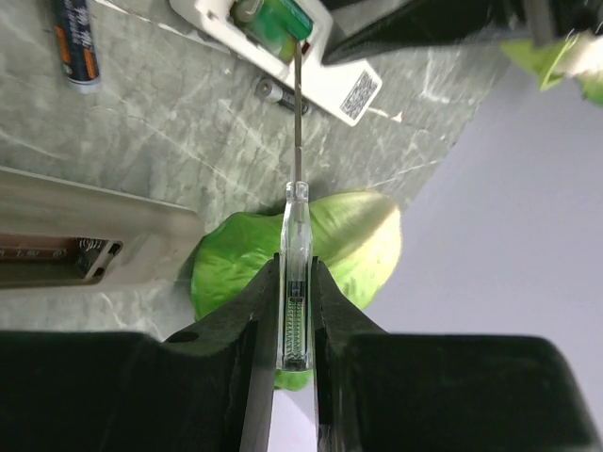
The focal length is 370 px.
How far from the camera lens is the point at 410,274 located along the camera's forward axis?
690 mm

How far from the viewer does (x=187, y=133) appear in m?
0.171

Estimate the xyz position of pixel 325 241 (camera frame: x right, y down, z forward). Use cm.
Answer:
(1.2, 1.2, 25.1)

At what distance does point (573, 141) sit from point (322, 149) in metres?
0.469

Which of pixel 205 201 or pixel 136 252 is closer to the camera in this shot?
pixel 136 252

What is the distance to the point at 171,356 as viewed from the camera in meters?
0.041

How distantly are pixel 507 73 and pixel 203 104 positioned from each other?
557mm

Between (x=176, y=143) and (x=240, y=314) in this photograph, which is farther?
(x=176, y=143)

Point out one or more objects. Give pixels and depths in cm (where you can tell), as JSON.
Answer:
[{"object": "clear-handled screwdriver", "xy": [296, 226]}, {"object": "green battery", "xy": [281, 20], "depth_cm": 14.4}, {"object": "remote control", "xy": [334, 86], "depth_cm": 19.8}]

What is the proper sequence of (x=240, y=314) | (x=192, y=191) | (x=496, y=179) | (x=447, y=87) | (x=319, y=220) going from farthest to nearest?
(x=496, y=179) > (x=447, y=87) > (x=319, y=220) > (x=192, y=191) > (x=240, y=314)

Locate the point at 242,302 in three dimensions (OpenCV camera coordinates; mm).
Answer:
(-18, 21, 100)

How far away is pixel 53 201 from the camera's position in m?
0.124

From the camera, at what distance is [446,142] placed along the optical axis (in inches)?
21.47

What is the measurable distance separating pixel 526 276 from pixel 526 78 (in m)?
0.310

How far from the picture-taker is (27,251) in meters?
0.136

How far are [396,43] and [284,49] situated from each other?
46 mm

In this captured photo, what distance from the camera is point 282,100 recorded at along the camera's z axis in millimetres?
200

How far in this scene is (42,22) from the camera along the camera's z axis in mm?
106
